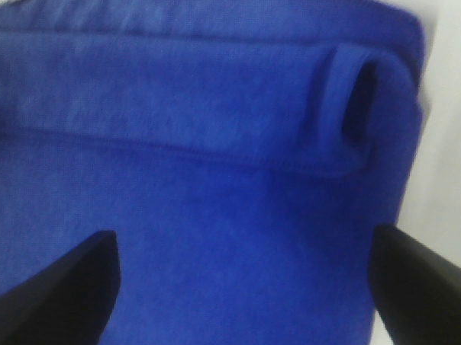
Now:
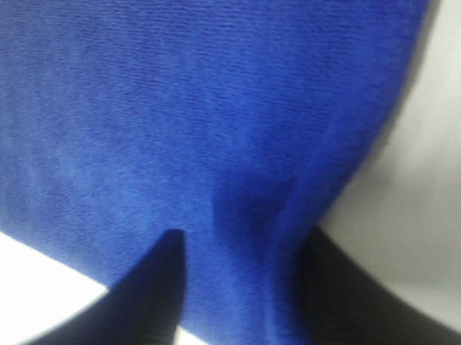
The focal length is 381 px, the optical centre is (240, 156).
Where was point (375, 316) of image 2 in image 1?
on the gripper
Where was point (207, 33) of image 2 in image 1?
[245, 281]
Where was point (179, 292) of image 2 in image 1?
on the gripper
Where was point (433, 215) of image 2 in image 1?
out of view
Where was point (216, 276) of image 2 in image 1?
out of view
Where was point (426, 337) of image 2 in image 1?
on the gripper
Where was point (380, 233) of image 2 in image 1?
out of view
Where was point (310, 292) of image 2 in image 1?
on the gripper
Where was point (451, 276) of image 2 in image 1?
out of view
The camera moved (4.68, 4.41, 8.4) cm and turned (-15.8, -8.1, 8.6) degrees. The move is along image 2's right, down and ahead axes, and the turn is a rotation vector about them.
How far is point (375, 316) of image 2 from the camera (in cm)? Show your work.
Match in image 1: it moves with the camera, so can't triangulate
Depth ~ 7.1 cm
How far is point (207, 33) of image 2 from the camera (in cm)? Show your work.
Match in image 1: (245, 281)
Lens distortion: small
With the camera's turn undone = (245, 281) rotated by (15.8, 8.1, -8.6) degrees = (308, 167)
Disparity in y = 167 - 33 = 134 px
Pixels from centre = 167 - 156 = 11 px
Depth = (focal length * move down - pixels from centre * move ahead) / disparity = (381 * 4.41 - 11 * 8.4) / 134 = (1680.21 - 92.4) / 134 = 1587.81 / 134 = 11.8 cm
